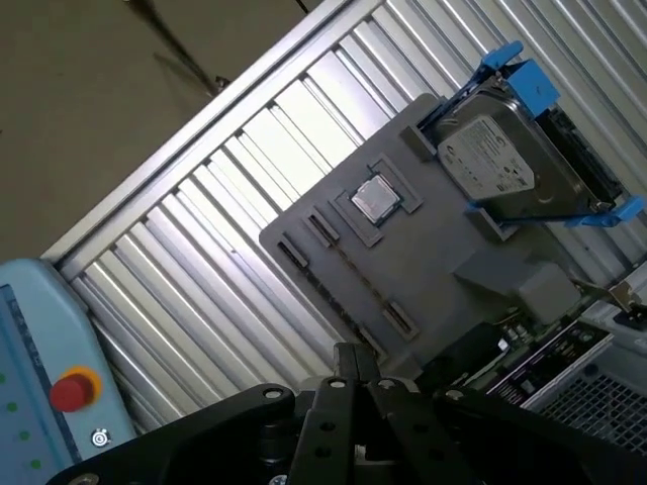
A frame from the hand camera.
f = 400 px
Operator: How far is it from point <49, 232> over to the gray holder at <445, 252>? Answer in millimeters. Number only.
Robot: 1178
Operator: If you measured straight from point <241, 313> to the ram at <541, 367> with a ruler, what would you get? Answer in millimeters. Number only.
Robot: 277
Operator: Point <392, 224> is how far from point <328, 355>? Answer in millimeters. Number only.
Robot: 138
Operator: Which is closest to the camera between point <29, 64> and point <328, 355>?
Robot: point <328, 355>
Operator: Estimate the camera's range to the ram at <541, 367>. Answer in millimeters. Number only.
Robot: 353
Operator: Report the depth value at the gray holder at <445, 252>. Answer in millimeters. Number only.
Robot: 369
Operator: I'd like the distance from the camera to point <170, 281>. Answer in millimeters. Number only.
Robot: 376
